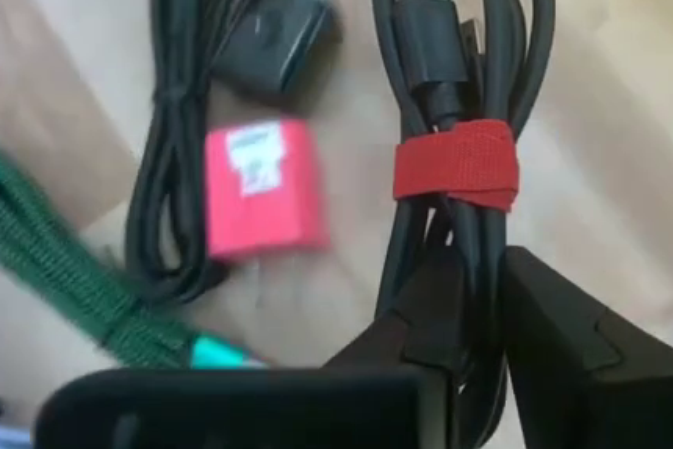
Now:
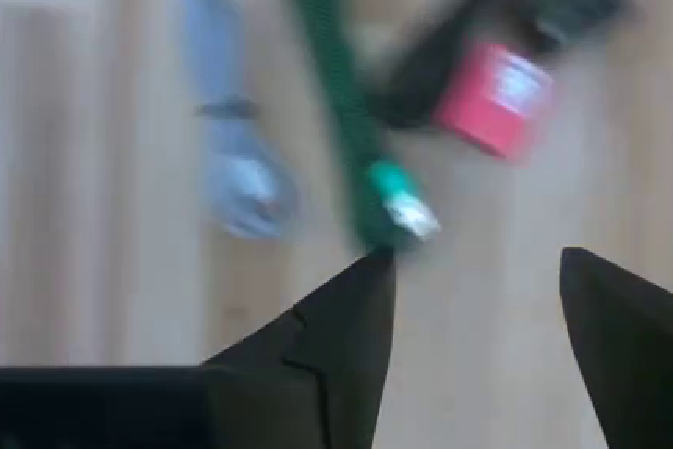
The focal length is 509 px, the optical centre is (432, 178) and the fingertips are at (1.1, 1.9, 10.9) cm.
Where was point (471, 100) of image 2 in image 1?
[232, 209]
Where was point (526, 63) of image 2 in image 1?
[264, 126]
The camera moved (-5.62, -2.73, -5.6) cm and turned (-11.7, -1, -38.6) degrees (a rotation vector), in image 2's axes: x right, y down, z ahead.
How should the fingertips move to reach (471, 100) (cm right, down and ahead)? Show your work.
Same point in image 1: (232, 209)
Lens distortion: small
With the camera's turn undone = (232, 209) rotated by (11.7, 1, 38.6) degrees = (294, -21)
Shift in x = 294 - 471 = -177 px
Pixels from centre = 294 - 432 = -138 px
Depth = (focal length × move right - pixels from centre × move ahead) / shift = (509 × (-5.62) - (-138) × (-5.6)) / (-177) = (-2860.58 - 772.8) / (-177) = -3633.38 / (-177) = 20.5 cm
Right of the camera = (x - centre x) × depth / focal length = (471 - 432) × 20.5 / 509 = 1.6 cm
Down from the camera = (y - centre y) × depth / focal length = (100 - 178) × 20.5 / 509 = -3.1 cm
From the fingertips = (right, down, depth) - fingertips = (1.6, -3.1, 20.5) - (1.1, 1.9, 10.9) = (0.5, -5.0, 9.6) cm
Between the fingers? no
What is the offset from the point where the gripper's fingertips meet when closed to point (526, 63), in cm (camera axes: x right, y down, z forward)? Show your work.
Same point in image 1: (264, 126)
Lens distortion: small
With the camera's turn undone = (264, 126) rotated by (11.7, 1, 38.6) degrees = (371, -73)
Shift in x = 371 - 526 = -155 px
Pixels from centre = 371 - 432 = -61 px
Depth = (focal length × move right - pixels from centre × move ahead) / shift = (509 × (-5.62) - (-61) × (-5.6)) / (-155) = (-2860.58 - 341.6) / (-155) = -3202.18 / (-155) = 20.7 cm
Right of the camera = (x - centre x) × depth / focal length = (526 - 432) × 20.7 / 509 = 3.8 cm
Down from the camera = (y - centre y) × depth / focal length = (63 - 178) × 20.7 / 509 = -4.7 cm
From the fingertips = (right, down, depth) - fingertips = (3.8, -4.7, 20.7) - (1.1, 1.9, 10.9) = (2.7, -6.6, 9.8) cm
Between the fingers? no
